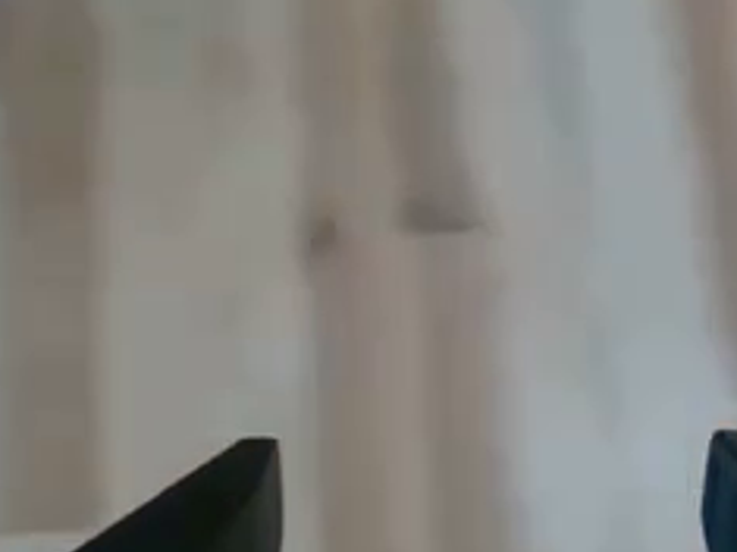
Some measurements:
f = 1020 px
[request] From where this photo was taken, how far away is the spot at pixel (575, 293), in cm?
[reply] 43.0 centimeters
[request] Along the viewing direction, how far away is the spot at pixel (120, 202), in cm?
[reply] 44.9 centimeters
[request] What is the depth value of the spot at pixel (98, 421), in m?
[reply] 0.423 meters
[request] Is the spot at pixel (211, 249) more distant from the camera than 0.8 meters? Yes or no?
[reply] No
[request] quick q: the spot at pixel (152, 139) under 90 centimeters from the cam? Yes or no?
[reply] Yes
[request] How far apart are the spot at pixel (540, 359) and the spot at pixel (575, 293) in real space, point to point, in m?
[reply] 0.033 meters
